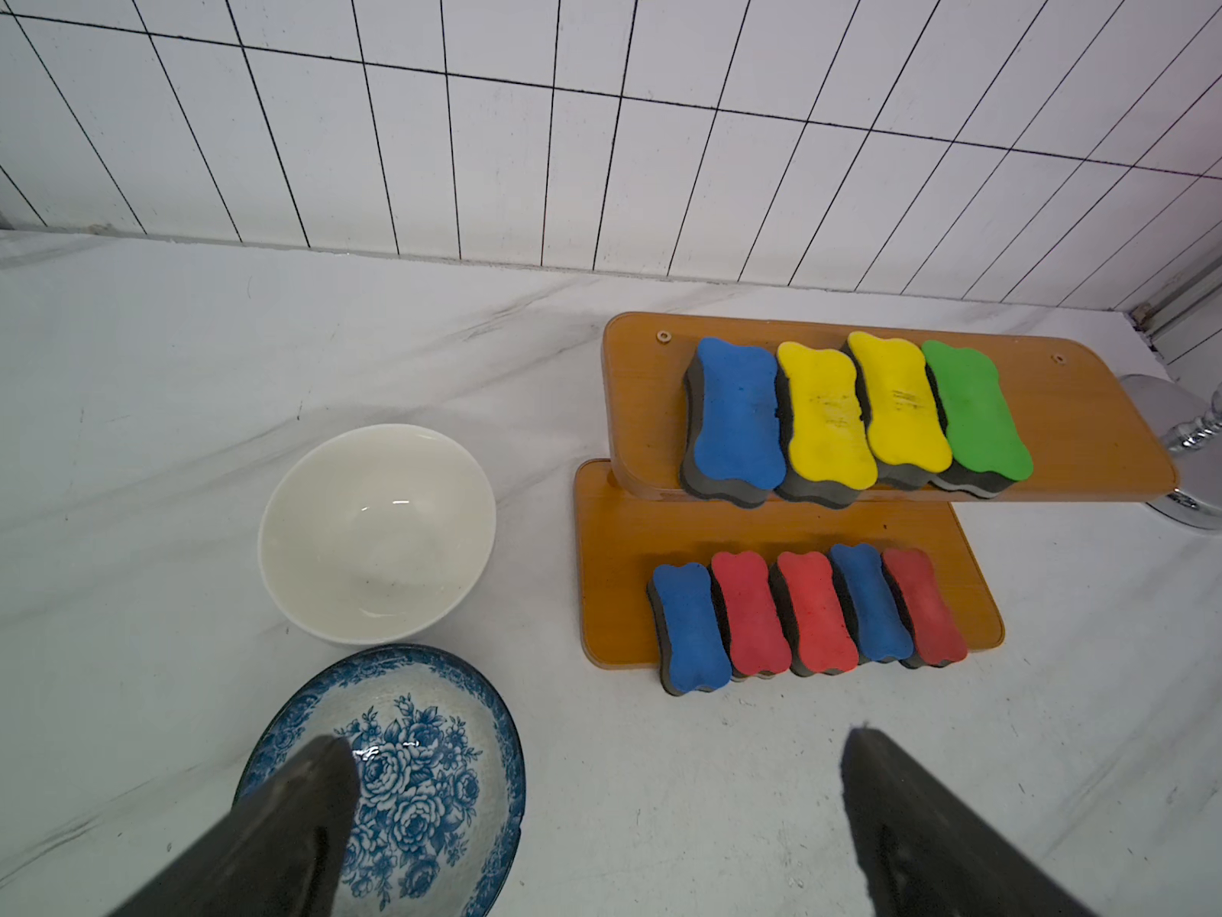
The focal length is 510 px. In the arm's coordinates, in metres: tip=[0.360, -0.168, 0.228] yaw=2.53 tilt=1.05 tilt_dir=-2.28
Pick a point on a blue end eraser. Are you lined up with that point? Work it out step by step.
Blue end eraser: pixel (871, 609)
Going straight down, the gripper lands at: (520, 788)
Offset right in the picture: about 0.210 m
Offset up in the picture: about 0.091 m
Picture right, in the arm's axes = (cos(yaw), sin(yaw)) = (cos(2.53), sin(2.53)) = (-0.819, 0.574)
Picture up, in the arm's axes = (-sin(yaw), cos(yaw)) = (-0.574, -0.819)
Move = offset right * picture right + offset up * picture up = 0.210 * (-0.819, 0.574) + 0.091 * (-0.574, -0.819) = (-0.224, 0.046) m
Goal = tip + move = (0.360, -0.168) + (-0.224, 0.046) = (0.136, -0.122) m
Distance to move = sqrt((-0.224)^2 + 0.046^2) = 0.229 m
Lined up (within 0.02 m)? 0.229 >= 0.02, so no
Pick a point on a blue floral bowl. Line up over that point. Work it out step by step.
Blue floral bowl: pixel (422, 717)
Going straight down, the gripper lands at: (520, 788)
Offset right in the picture: about -0.049 m
Offset up in the picture: about 0.030 m
Picture right, in the arm's axes = (cos(yaw), sin(yaw)) = (cos(2.53), sin(2.53)) = (-0.819, 0.574)
Picture up, in the arm's axes = (-sin(yaw), cos(yaw)) = (-0.574, -0.819)
Move = offset right * picture right + offset up * picture up = -0.049 * (-0.819, 0.574) + 0.030 * (-0.574, -0.819) = (0.023, -0.053) m
Goal = tip + move = (0.360, -0.168) + (0.023, -0.053) = (0.383, -0.221) m
Distance to move = sqrt(0.023^2 + (-0.053)^2) = 0.058 m
Already lined up (within 0.02 m)? 0.058 >= 0.02, so no
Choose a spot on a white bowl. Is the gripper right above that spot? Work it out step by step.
White bowl: pixel (376, 533)
Going straight down, the gripper lands at: (520, 788)
Offset right in the picture: about -0.094 m
Offset up in the picture: about 0.129 m
Picture right, in the arm's axes = (cos(yaw), sin(yaw)) = (cos(2.53), sin(2.53)) = (-0.819, 0.574)
Picture up, in the arm's axes = (-sin(yaw), cos(yaw)) = (-0.574, -0.819)
Move = offset right * picture right + offset up * picture up = -0.094 * (-0.819, 0.574) + 0.129 * (-0.574, -0.819) = (0.003, -0.160) m
Goal = tip + move = (0.360, -0.168) + (0.003, -0.160) = (0.363, -0.328) m
Distance to move = sqrt(0.003^2 + (-0.160)^2) = 0.160 m
Lined up (within 0.02 m)? 0.160 >= 0.02, so no
